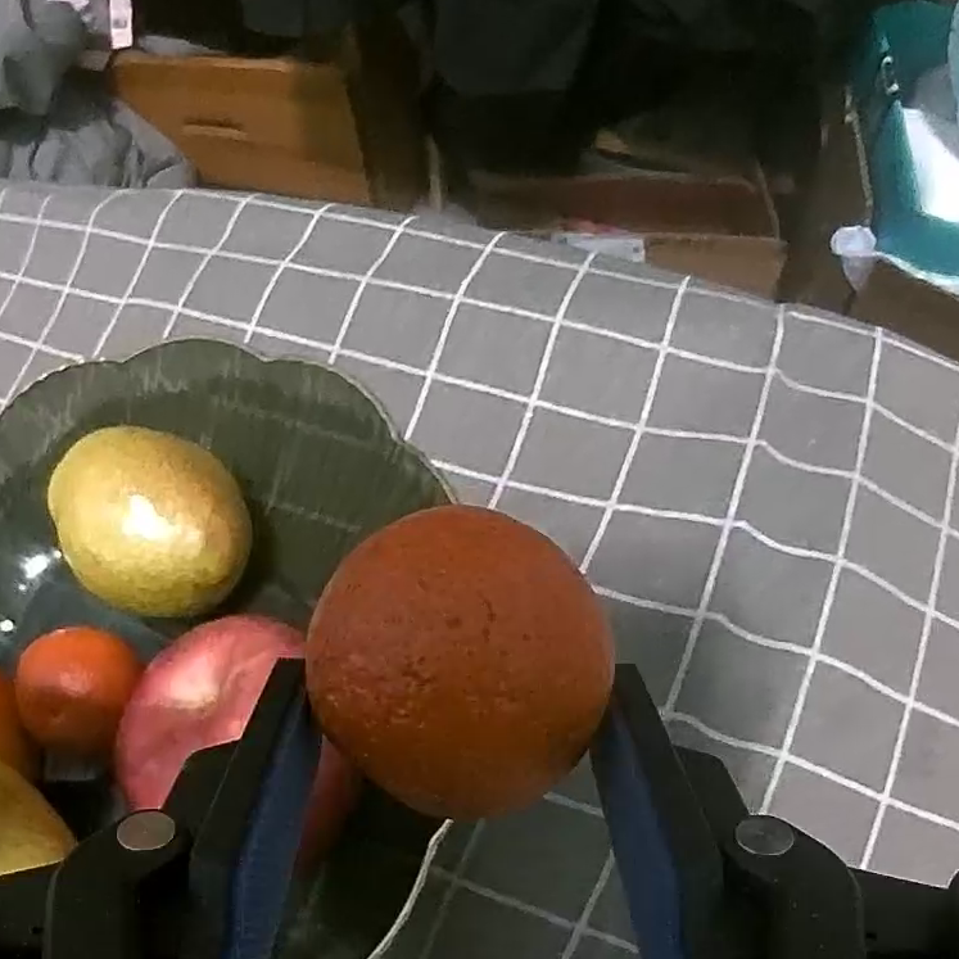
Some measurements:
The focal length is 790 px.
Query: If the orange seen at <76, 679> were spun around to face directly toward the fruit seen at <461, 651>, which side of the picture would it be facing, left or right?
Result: right
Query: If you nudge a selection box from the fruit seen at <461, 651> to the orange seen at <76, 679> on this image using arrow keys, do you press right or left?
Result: left
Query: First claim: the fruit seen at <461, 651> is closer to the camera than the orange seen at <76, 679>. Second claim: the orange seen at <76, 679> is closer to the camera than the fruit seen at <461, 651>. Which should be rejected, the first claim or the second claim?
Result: the second claim
